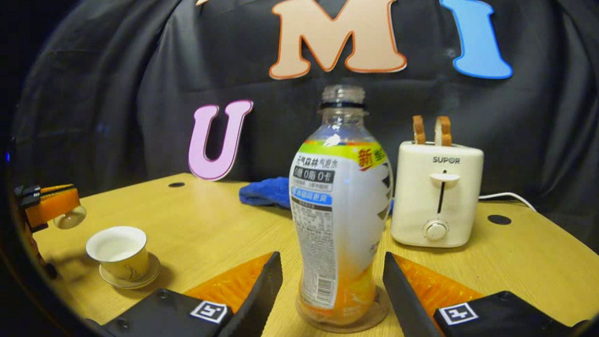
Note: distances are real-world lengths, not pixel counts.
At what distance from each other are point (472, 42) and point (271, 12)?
0.658 meters

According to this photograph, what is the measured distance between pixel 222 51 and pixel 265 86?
30.4 cm

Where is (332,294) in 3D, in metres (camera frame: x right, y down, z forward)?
(0.019, 0.101, 0.130)

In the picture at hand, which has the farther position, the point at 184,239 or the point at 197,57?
the point at 197,57

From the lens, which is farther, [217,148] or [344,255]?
[217,148]

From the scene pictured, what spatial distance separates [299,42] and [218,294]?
0.683 m

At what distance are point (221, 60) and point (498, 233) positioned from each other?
1050 mm

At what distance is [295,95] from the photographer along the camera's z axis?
65.0 centimetres

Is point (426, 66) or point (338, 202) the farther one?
point (426, 66)

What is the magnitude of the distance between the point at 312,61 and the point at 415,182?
509mm

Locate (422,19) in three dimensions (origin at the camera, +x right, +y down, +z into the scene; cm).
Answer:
(31.6, -47.8, 40.6)

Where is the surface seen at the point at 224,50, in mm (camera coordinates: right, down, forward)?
(-326, -526, 732)

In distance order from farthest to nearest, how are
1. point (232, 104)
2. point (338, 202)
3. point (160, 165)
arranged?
point (160, 165) → point (232, 104) → point (338, 202)

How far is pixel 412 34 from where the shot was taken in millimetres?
436

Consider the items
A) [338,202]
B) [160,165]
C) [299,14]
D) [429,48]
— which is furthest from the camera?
[160,165]

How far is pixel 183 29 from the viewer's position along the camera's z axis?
799mm

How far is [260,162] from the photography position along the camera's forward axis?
78.8cm

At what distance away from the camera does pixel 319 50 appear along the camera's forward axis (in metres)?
0.549

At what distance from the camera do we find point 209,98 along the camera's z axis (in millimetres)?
820

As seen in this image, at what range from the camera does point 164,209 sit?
47.5 centimetres

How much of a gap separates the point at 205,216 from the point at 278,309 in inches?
12.79

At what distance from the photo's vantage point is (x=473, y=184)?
20.7cm

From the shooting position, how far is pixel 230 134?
0.759 meters
